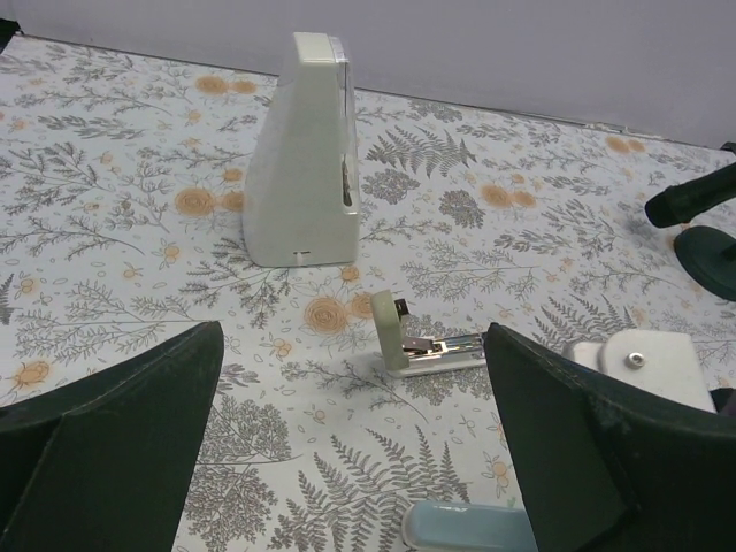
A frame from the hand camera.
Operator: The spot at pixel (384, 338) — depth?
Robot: roughly 32.0 centimeters
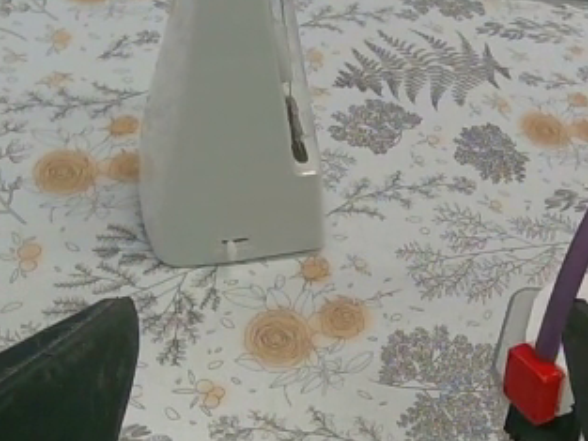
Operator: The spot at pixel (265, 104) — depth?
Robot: roughly 38.2 centimeters
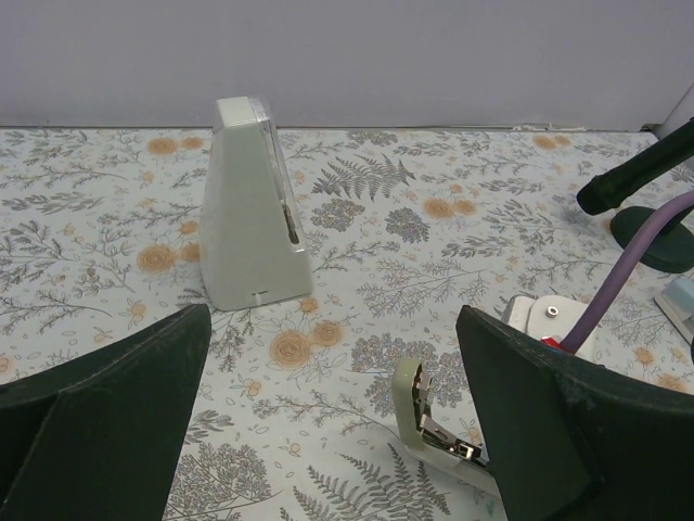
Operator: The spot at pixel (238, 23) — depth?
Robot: roughly 54.9 centimeters
